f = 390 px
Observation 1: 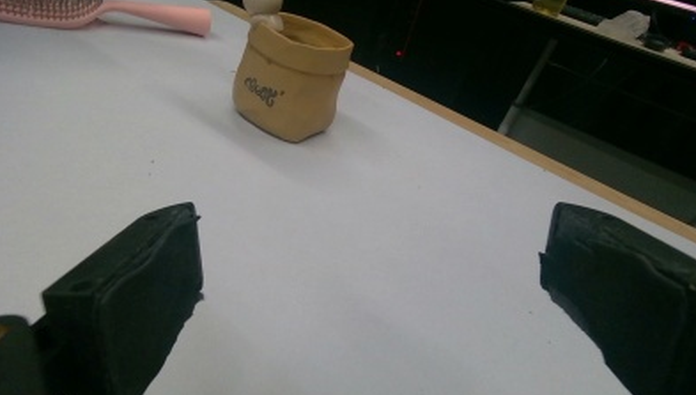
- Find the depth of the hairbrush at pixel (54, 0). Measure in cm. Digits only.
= 34.8
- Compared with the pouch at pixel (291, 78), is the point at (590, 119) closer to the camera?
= No
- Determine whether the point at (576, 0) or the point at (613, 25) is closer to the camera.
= point at (613, 25)
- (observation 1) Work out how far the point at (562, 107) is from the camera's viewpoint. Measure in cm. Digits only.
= 150.8
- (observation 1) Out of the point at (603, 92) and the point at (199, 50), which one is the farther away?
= point at (603, 92)
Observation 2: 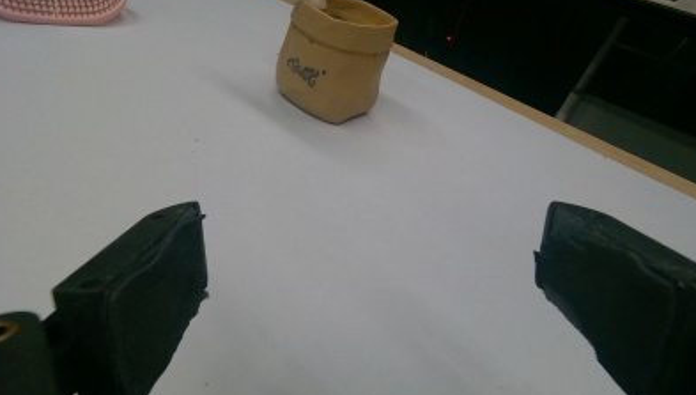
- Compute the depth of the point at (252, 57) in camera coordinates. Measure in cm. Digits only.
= 36.5
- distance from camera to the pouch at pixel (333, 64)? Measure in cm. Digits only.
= 26.7
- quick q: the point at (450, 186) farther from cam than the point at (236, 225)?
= Yes
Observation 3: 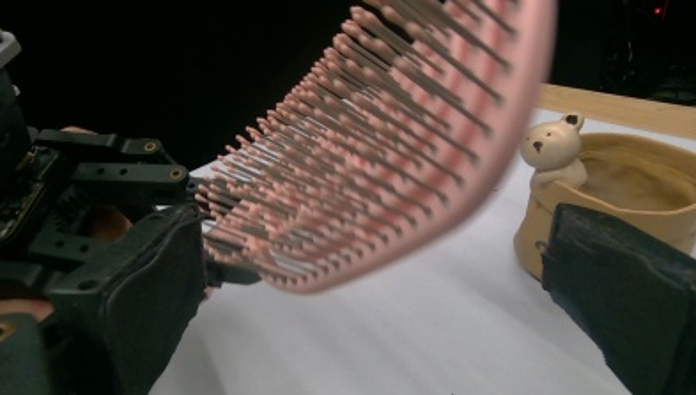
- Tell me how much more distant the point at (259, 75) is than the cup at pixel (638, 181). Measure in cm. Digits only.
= 89.4
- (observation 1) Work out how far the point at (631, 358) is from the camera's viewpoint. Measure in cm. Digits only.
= 6.7
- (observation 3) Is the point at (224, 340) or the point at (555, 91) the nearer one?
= point at (224, 340)
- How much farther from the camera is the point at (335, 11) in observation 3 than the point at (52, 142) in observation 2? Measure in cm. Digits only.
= 96.2
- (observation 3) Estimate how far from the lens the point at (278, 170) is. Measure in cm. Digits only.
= 13.4
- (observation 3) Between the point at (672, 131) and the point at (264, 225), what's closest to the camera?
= point at (264, 225)
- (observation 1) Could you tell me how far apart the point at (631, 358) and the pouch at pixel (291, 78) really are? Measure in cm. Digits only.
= 24.6
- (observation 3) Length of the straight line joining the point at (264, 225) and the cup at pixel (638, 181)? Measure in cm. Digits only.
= 20.8
